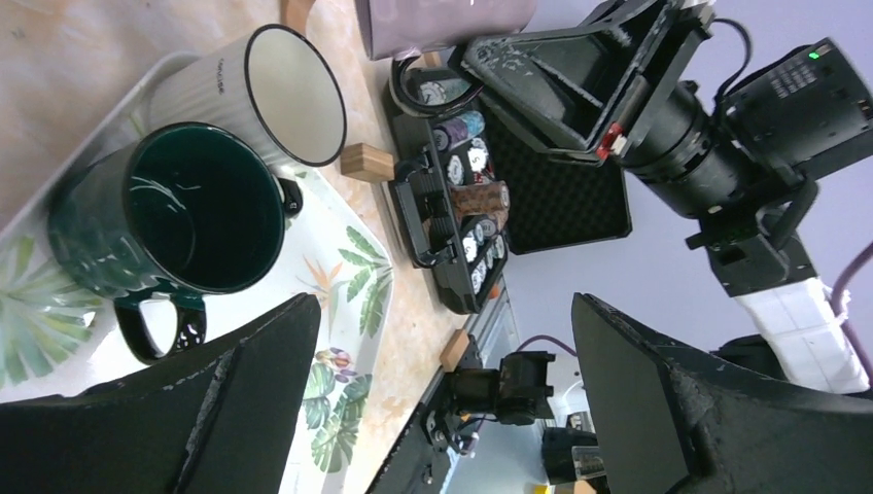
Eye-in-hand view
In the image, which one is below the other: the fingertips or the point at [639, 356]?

The point at [639, 356].

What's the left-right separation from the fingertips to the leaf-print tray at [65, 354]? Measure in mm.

199 millimetres left.

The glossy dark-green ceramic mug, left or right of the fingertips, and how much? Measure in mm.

175 millimetres left.

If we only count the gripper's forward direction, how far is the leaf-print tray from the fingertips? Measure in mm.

24 millimetres.

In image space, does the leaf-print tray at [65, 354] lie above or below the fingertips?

Below.

